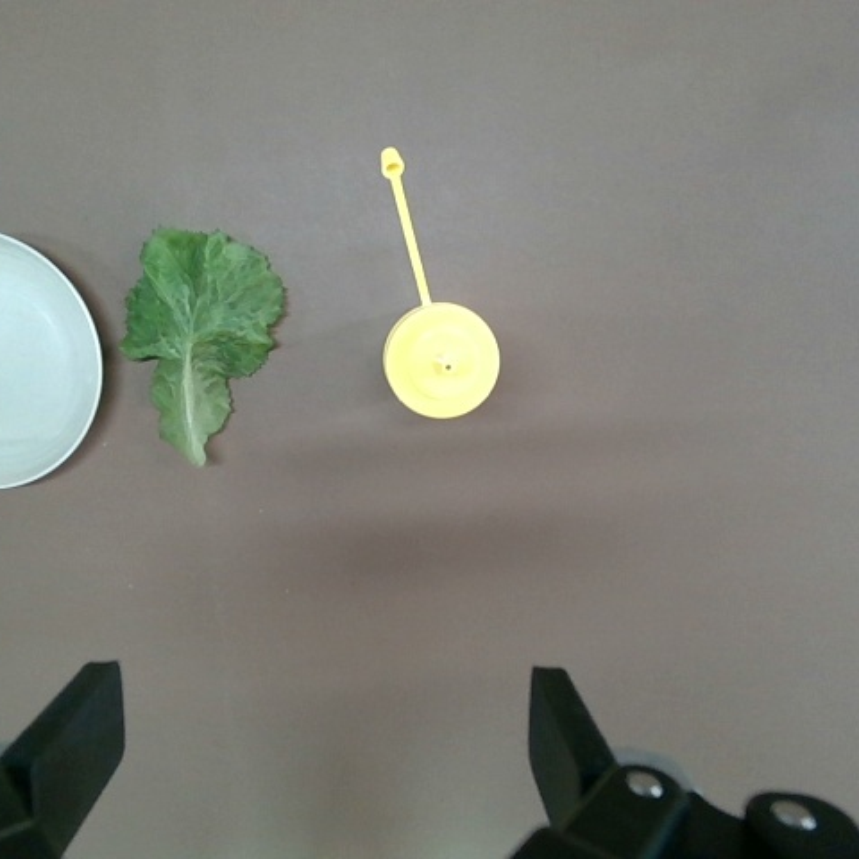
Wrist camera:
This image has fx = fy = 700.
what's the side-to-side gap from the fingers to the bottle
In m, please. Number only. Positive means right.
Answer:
+0.047
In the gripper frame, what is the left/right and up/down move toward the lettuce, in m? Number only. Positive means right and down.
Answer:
[-0.119, -0.094]
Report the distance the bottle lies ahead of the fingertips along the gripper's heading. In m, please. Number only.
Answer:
0.206
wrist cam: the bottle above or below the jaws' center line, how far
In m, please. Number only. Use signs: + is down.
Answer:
-0.075
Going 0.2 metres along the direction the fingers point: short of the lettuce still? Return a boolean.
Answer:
True
